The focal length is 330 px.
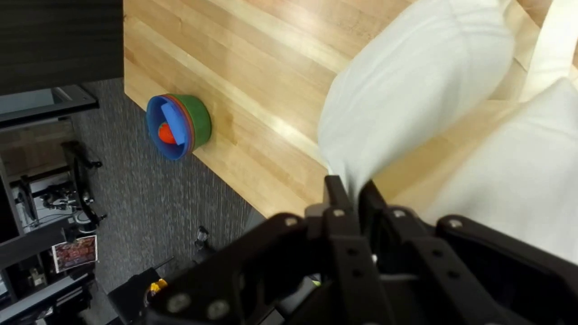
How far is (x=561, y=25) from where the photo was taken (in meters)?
0.270

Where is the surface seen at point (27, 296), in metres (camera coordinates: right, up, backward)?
(-3.707, -1.896, -4.692)

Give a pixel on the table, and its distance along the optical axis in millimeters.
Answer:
(271, 77), 500 millimeters

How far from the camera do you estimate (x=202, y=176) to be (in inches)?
99.10

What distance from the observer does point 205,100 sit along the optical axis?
2.013ft

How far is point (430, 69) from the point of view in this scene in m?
0.159

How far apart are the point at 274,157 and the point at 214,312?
0.472m

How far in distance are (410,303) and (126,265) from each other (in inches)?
198.40

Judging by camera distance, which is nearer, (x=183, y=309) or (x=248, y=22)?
(x=183, y=309)

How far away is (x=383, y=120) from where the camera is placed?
0.525ft

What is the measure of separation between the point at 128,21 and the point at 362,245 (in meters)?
0.759

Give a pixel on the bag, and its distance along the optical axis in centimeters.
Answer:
[406,90], 16.1 centimeters

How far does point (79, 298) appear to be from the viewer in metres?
5.599

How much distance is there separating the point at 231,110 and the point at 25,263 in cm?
535.3

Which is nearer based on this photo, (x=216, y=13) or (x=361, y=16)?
(x=361, y=16)

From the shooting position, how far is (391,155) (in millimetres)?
156

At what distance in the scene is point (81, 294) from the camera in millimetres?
5577

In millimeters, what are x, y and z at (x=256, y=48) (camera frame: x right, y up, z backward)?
(-50, 172, -498)

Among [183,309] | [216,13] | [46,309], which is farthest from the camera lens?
[46,309]
